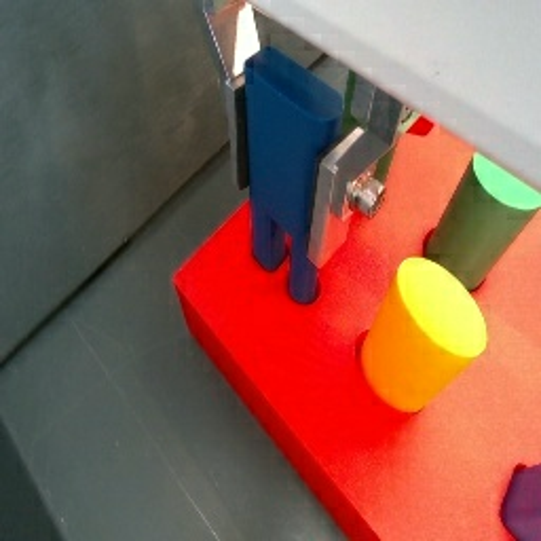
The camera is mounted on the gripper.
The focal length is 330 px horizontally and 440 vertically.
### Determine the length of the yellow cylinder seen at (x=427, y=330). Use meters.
0.054

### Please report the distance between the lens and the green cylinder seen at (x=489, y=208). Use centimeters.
14.8

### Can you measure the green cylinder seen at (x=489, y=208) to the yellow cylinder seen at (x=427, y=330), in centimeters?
6.5

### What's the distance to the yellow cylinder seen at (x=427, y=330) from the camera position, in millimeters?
118

